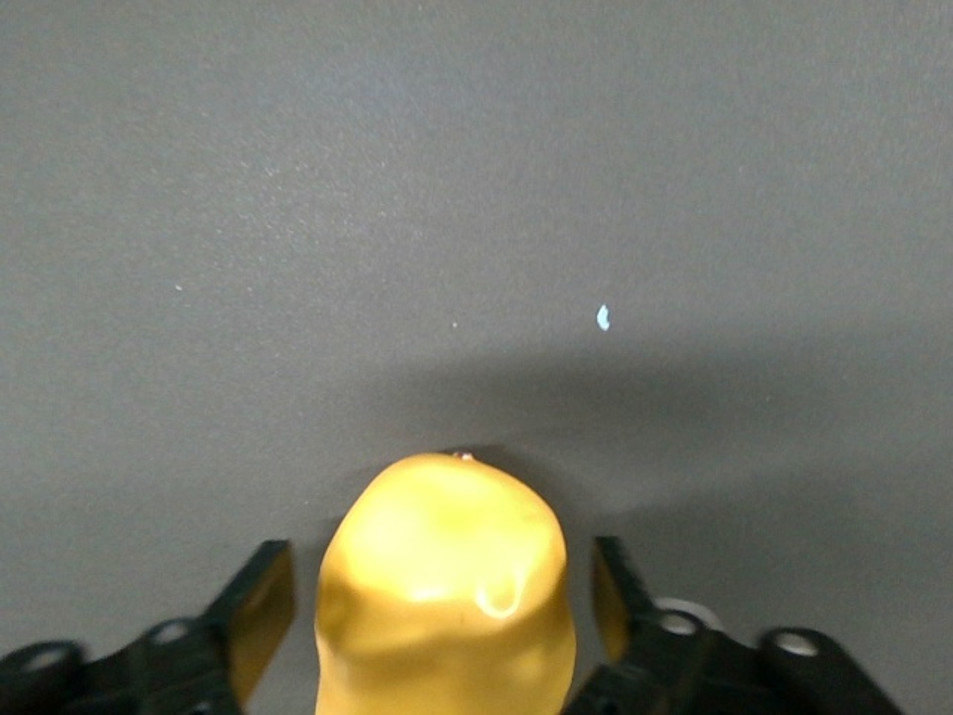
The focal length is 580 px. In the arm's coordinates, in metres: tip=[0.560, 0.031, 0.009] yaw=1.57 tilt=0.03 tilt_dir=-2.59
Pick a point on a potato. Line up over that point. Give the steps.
Potato: at (447, 581)
Spot straight below the gripper: (444, 582)
Gap right in the image ≈ 0.004 m
Gap up in the image ≈ 0.016 m
Image right, in the arm's axes = (cos(yaw), sin(yaw)) = (cos(1.57), sin(1.57)) = (0.001, 1.000)
Image up, in the arm's axes = (-sin(yaw), cos(yaw)) = (-1.000, 0.001)
Move = gap right * image right + gap up * image up = 0.004 * (0.001, 1.000) + 0.016 * (-1.000, 0.001) = (-0.016, 0.004) m
Target = tip + move = (0.560, 0.031) + (-0.016, 0.004) = (0.544, 0.035) m
Distance to move = sqrt((-0.016)^2 + 0.004^2) = 0.016 m
Lined up to begin with (within 0.02 m)? 0.016 < 0.02, so yes
